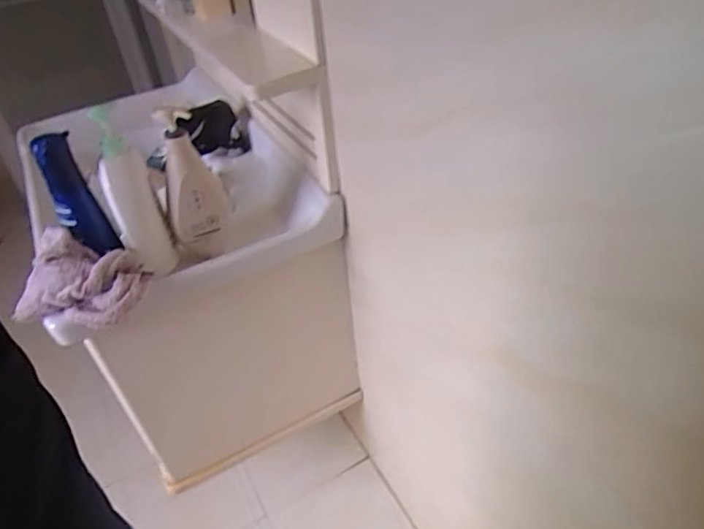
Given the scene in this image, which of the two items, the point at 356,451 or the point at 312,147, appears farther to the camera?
the point at 356,451

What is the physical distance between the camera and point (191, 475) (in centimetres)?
117.6

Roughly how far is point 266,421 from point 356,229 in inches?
20.49

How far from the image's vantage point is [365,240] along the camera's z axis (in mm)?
949

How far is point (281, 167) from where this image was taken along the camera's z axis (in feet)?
3.605

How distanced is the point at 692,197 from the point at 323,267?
0.709 m

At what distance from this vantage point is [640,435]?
473 millimetres

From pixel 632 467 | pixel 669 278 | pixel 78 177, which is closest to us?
pixel 669 278

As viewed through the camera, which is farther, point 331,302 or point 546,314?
point 331,302

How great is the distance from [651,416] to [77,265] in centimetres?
73.7

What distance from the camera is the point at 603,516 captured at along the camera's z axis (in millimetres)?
566

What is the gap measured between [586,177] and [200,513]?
4.319ft

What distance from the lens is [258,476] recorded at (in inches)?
57.74

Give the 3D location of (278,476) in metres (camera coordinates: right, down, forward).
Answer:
(-0.202, 0.582, 1.478)

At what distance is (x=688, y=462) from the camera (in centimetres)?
43.5

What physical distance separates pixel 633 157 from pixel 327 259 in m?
0.676

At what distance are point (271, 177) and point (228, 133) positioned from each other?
0.180 meters

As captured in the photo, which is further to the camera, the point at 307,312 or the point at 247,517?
the point at 247,517

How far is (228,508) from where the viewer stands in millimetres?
1398

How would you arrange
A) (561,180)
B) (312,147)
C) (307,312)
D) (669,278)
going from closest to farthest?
(669,278)
(561,180)
(312,147)
(307,312)

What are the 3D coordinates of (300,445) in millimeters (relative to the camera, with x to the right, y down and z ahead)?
(-145, 510, 1516)

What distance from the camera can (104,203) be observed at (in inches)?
33.27

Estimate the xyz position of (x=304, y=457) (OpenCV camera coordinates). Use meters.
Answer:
(-0.133, 0.542, 1.510)
